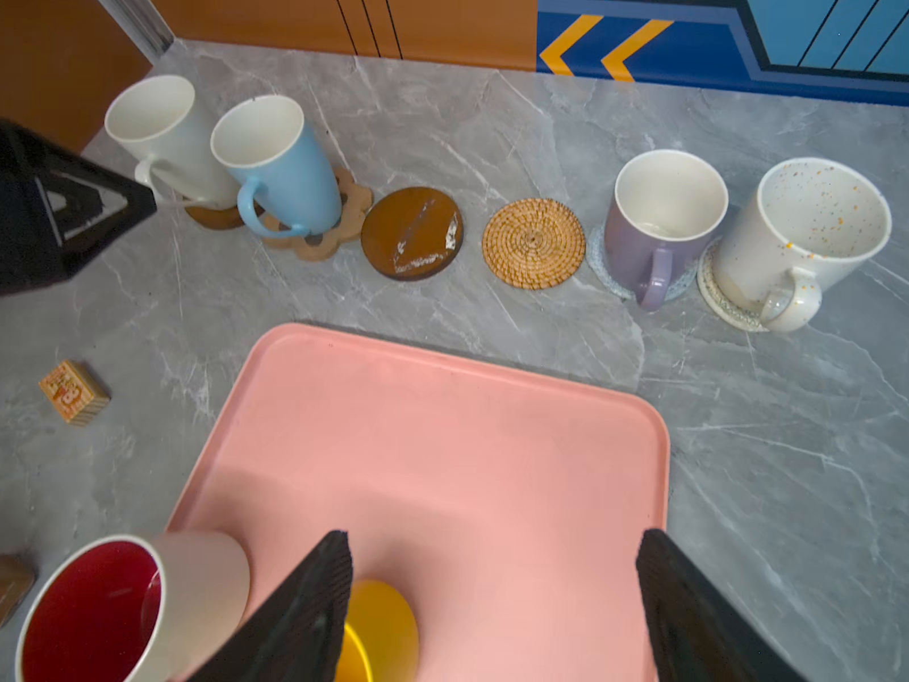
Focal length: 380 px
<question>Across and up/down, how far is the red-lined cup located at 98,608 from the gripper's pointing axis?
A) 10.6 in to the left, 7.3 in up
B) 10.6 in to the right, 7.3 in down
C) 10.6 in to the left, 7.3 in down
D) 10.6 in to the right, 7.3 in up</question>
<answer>C)</answer>
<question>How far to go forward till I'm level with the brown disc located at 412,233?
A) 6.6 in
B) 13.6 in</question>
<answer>B)</answer>
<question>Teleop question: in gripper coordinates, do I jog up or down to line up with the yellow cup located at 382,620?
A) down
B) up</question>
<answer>A)</answer>
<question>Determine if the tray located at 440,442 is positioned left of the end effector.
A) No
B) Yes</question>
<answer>B)</answer>
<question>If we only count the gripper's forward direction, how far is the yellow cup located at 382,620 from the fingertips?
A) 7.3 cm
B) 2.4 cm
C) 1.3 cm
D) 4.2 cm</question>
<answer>A)</answer>
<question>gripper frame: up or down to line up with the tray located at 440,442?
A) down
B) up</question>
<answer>A)</answer>
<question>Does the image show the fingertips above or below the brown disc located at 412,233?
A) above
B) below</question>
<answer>B)</answer>
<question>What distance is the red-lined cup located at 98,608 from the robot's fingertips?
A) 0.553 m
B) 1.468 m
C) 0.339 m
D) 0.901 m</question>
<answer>C)</answer>
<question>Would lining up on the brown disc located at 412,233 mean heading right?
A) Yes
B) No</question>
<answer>B)</answer>
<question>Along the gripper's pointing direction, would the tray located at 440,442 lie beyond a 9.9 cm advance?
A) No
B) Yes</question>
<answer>B)</answer>
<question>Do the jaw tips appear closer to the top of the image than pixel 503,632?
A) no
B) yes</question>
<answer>B)</answer>
